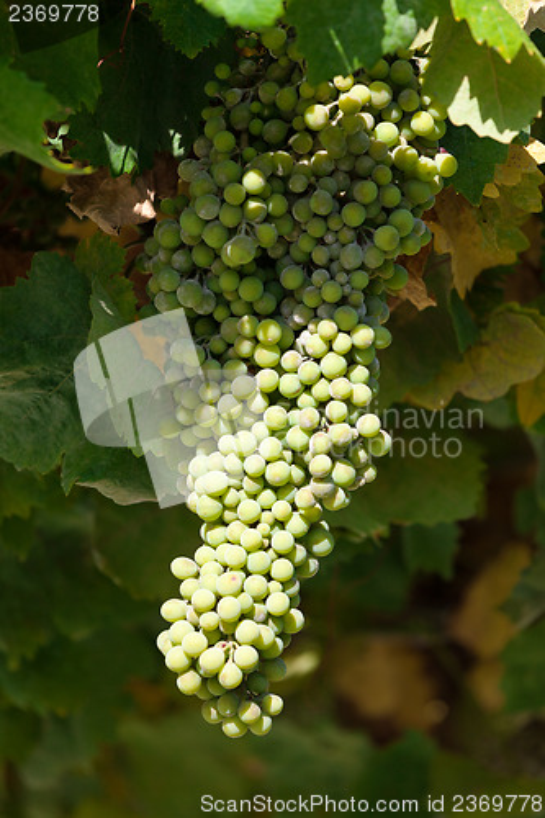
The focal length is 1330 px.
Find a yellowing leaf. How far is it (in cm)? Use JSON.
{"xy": [488, 220], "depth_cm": 58.1}
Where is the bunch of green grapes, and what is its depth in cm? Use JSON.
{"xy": [283, 341], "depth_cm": 51.0}
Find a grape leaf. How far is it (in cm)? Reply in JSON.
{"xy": [143, 100], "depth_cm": 54.3}
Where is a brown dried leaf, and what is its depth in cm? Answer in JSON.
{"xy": [121, 195], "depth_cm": 54.9}
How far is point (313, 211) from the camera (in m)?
0.503
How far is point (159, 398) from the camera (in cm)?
53.2
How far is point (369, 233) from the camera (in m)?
0.511
